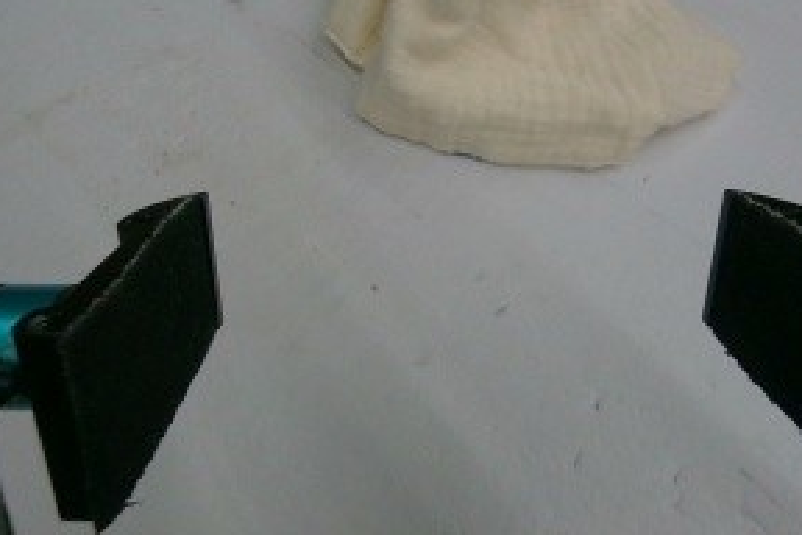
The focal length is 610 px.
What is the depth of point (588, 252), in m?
0.22
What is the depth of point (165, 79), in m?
0.28
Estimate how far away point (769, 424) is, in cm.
18.1
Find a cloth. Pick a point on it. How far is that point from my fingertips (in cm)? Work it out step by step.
Where the fingertips would meet: pixel (445, 235), depth ≈ 11.2 cm
Cloth: pixel (527, 51), depth ≈ 27.0 cm
Forward = object depth - fingertip depth = 27.0 - 11.2 = 15.8 cm
Right of the fingertips ≈ 4.9 cm
Down from the fingertips ≈ -7.3 cm
Distance = sqrt(forward^2 + right^2 + down^2) = sqrt(15.8^2 + 4.9^2 + (-7.3)^2) = 18.1 cm
